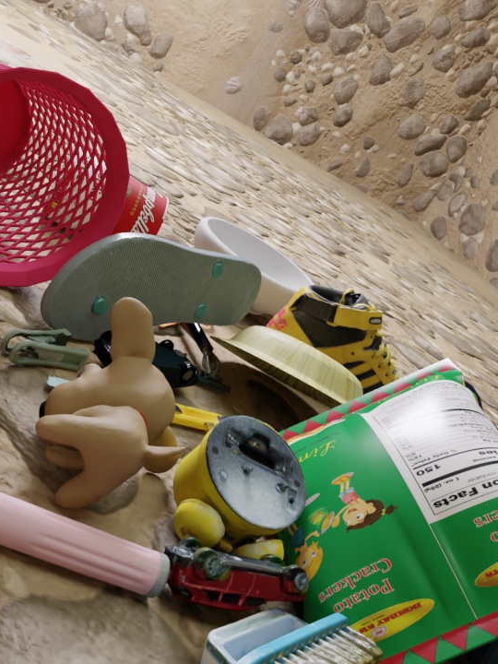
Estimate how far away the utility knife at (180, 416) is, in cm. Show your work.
Edge pixels: (45, 381), (215, 424)
Physical size across the line of sight ~ 14.0 cm
Size in the image = sqrt((215 - 45)**2 + (424 - 381)**2) = 175 px
Focal length ~ 850 px
Distance from the camera = focal length * physical size / size in the image = 850 * 14.0 / 175 = 68.0 cm
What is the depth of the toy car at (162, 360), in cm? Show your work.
Edge pixels: (94, 341), (198, 373)
Physical size across the line of sight ~ 9.3 cm
Size in the image = sqrt((198 - 94)**2 + (373 - 341)**2) = 109 px
Distance from the camera = focal length * physical size / size in the image = 850 * 9.3 / 109 = 72.5 cm
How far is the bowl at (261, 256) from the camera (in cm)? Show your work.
Edge pixels: (204, 216), (281, 308)
Physical size across the line of sight ~ 15.3 cm
Size in the image = sqrt((281 - 204)**2 + (308 - 216)**2) = 120 px
Distance from the camera = focal length * physical size / size in the image = 850 * 15.3 / 120 = 108.4 cm
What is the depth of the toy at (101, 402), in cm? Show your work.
Edge pixels: (117, 300), (161, 473)
Physical size across the line of sight ~ 11.4 cm
Size in the image = sqrt((161 - 117)**2 + (473 - 300)**2) = 179 px
Distance from the camera = focal length * physical size / size in the image = 850 * 11.4 / 179 = 54.1 cm
